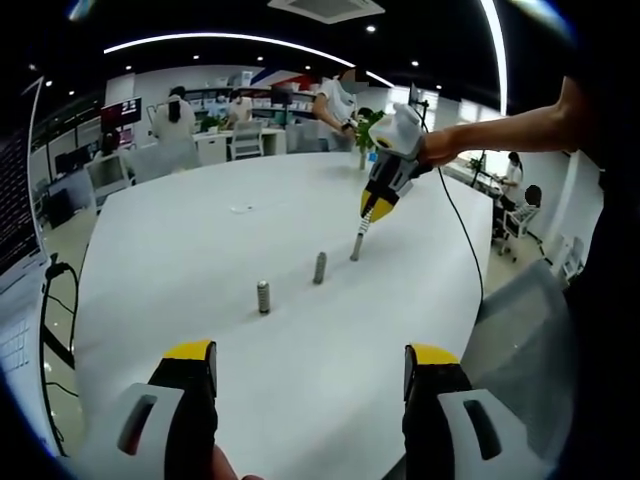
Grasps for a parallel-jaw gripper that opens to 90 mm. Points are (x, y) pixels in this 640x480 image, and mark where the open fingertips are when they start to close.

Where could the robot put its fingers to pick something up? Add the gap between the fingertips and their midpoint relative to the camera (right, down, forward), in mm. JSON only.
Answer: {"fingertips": [[349, 240], [371, 236]], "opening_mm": 51, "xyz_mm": [84, -21, 379]}

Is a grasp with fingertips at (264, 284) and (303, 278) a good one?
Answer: No

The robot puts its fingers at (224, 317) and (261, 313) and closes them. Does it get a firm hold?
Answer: No

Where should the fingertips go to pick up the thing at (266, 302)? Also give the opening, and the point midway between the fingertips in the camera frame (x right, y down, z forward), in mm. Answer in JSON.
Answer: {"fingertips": [[247, 302], [281, 297]], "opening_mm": 48, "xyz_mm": [-67, 67, 272]}

